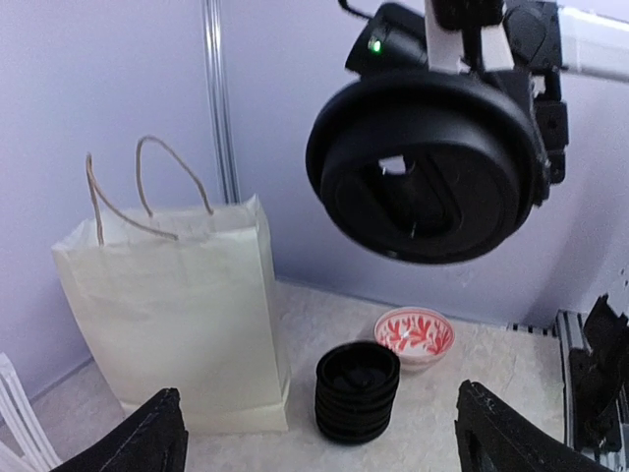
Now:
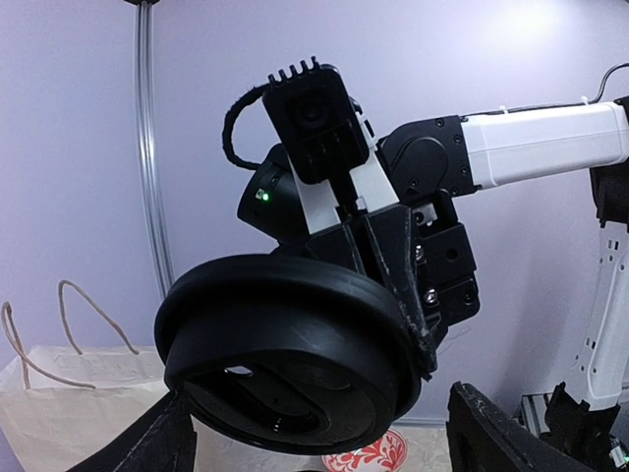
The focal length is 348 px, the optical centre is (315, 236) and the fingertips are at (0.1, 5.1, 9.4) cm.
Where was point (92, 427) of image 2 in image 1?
[168, 282]
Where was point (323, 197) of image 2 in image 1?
[453, 45]
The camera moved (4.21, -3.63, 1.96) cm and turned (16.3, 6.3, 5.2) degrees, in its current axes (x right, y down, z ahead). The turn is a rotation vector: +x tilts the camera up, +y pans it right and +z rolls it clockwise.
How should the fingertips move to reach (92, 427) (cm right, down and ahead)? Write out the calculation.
Same point in image 1: (168, 282)
Lens distortion: too large to triangulate
Depth ≈ 22.8 cm
Right of the camera ≈ -19.4 cm
Down from the camera ≈ 16.7 cm
From the fingertips = (right, down, depth) - fingertips = (-19.4, 16.7, 22.8) - (0.1, 5.1, 9.4) = (-19.5, 11.6, 13.4) cm
Is that point where the fingertips would close? no
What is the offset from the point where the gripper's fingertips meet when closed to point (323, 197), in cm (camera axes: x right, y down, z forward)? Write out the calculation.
Same point in image 1: (453, 45)
Lens distortion: too large to triangulate
Depth ≈ 17.6 cm
Right of the camera = (x - centre x) × depth / focal length = (323 - 315) × 17.6 / 348 = 0.4 cm
Down from the camera = (y - centre y) × depth / focal length = (197 - 236) × 17.6 / 348 = -2.0 cm
From the fingertips = (right, down, depth) - fingertips = (0.4, -2.0, 17.6) - (0.1, 5.1, 9.4) = (0.3, -7.1, 8.2) cm
Is that point where the fingertips would close? no
